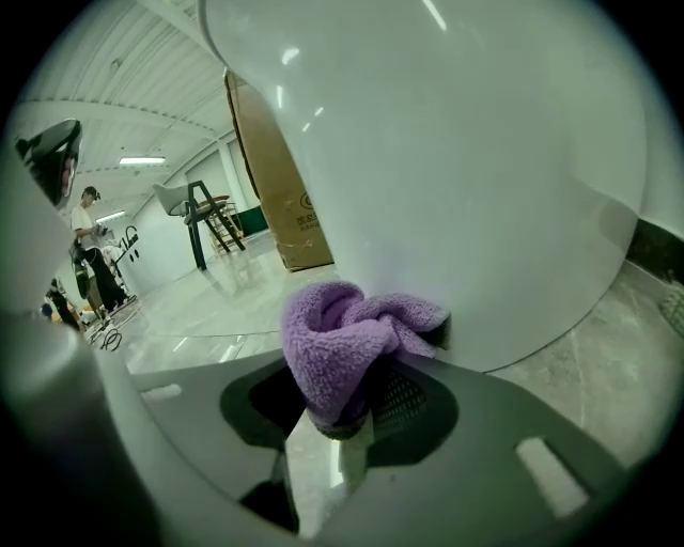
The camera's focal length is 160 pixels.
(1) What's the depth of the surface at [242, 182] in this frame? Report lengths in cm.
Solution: About 355.6 centimeters.
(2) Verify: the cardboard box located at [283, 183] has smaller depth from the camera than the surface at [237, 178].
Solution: Yes.
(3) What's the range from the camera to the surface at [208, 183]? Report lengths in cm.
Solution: I'd say 340.3 centimeters.
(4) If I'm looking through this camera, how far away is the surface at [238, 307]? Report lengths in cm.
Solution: Close to 36.4 centimeters.
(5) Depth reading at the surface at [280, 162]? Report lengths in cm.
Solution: The depth is 34.0 centimeters.
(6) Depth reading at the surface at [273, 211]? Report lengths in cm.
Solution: Maybe 39.0 centimeters.
